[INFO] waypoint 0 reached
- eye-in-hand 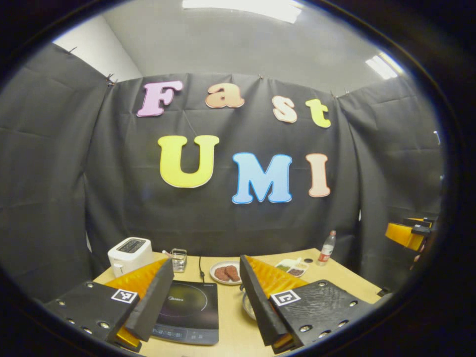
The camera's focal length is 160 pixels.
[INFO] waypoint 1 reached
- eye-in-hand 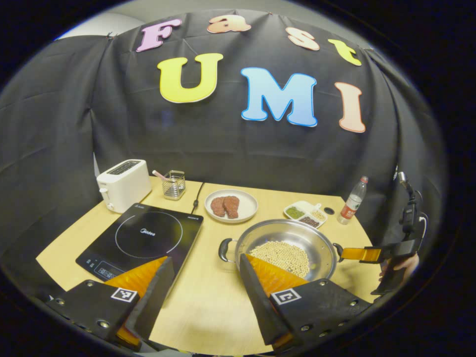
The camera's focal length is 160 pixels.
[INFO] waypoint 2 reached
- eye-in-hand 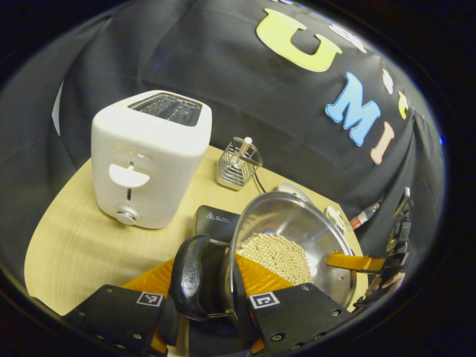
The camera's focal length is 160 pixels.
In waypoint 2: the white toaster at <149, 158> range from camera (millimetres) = 121
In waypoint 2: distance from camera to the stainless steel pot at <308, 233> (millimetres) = 262
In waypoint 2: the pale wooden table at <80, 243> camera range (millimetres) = 120
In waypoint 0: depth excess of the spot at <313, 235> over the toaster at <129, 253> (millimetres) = 568
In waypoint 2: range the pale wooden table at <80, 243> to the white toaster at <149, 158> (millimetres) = 189
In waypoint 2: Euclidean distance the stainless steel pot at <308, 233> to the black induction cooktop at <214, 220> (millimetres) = 179
